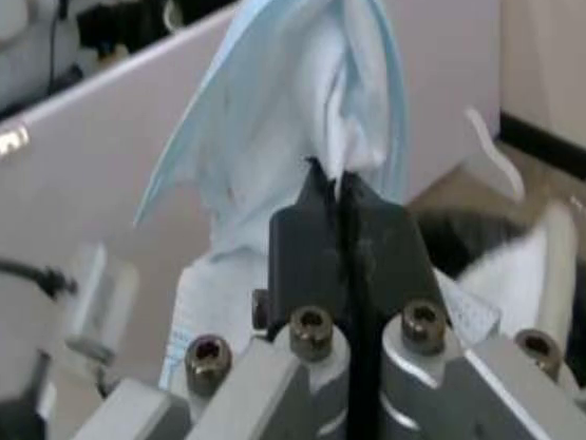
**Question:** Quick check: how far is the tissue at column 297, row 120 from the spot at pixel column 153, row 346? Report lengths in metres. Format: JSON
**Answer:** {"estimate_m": 0.697}

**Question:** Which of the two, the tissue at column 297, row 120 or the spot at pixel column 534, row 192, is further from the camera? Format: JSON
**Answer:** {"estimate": "spot at pixel column 534, row 192"}

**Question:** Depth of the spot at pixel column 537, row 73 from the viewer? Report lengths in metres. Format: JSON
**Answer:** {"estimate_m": 0.950}

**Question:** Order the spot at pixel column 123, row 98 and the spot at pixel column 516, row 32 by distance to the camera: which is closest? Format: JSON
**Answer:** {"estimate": "spot at pixel column 123, row 98"}

